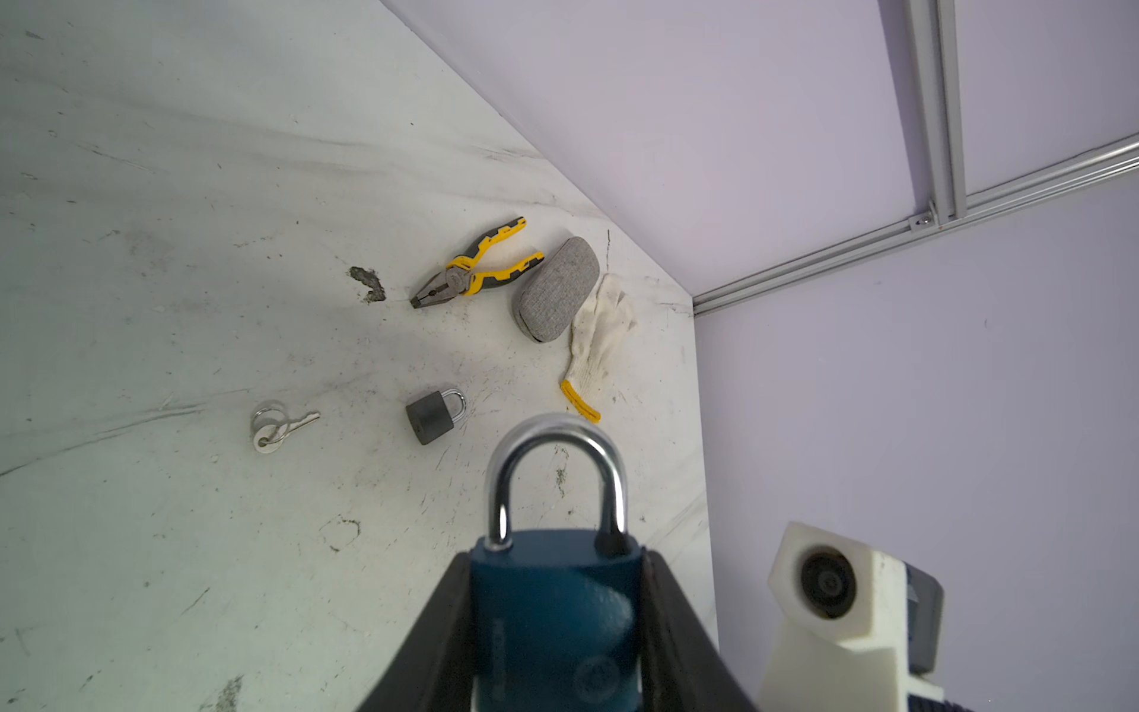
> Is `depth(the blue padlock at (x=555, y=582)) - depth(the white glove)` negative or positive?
negative
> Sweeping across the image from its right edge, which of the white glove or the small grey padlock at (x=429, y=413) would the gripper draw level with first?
the white glove
